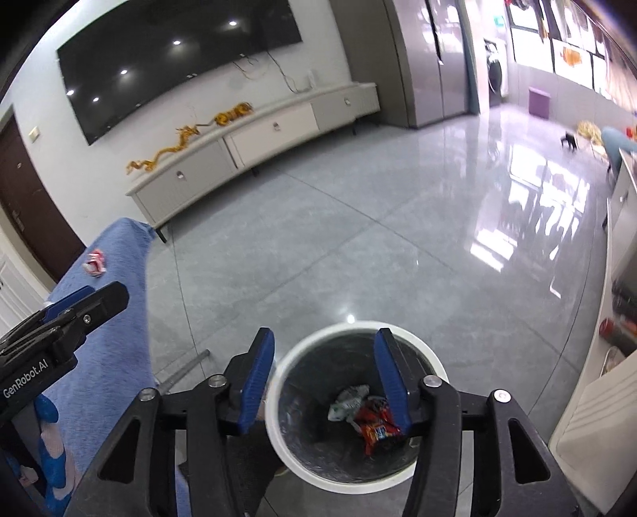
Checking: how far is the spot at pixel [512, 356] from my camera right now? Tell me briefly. Maybe 45.7 cm.
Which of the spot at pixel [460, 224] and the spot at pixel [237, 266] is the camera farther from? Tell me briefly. The spot at pixel [237, 266] is the more distant one.
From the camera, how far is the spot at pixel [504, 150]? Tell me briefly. Estimated at 113.6 cm.
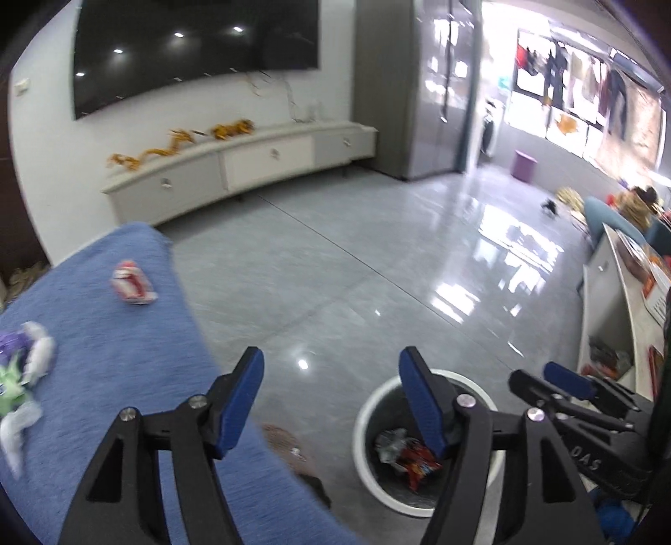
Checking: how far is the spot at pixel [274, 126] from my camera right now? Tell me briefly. Maybe 146.7 cm.
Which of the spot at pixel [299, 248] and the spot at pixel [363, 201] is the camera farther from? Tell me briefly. The spot at pixel [363, 201] is the more distant one.
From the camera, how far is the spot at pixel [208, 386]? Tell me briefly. Estimated at 16.2 cm.
